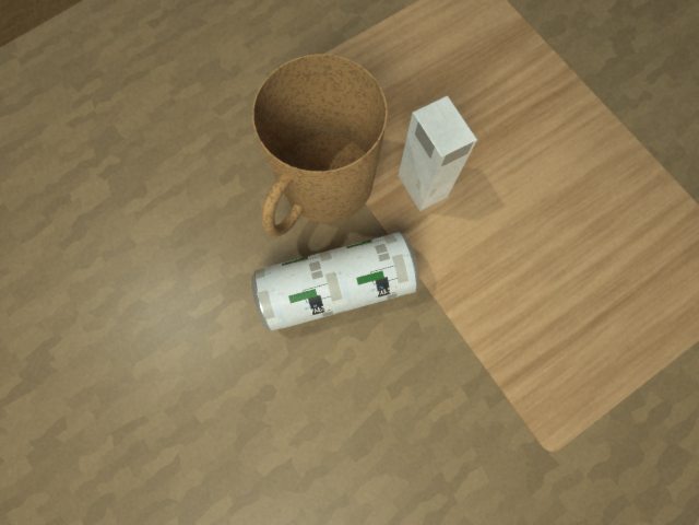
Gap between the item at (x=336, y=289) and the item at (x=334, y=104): 2.2 centimetres
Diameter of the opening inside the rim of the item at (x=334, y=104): 9.6 centimetres
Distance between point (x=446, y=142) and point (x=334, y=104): 11.8 centimetres
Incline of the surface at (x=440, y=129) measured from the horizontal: 0 degrees
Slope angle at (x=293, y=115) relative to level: 87 degrees
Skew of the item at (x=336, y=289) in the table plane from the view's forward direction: 76 degrees
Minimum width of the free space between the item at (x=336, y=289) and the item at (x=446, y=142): 3.9 centimetres
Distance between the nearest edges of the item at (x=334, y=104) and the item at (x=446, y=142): 2.0 centimetres
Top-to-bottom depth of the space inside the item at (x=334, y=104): 10.4 centimetres
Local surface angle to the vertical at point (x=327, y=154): 90 degrees
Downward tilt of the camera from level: 75 degrees
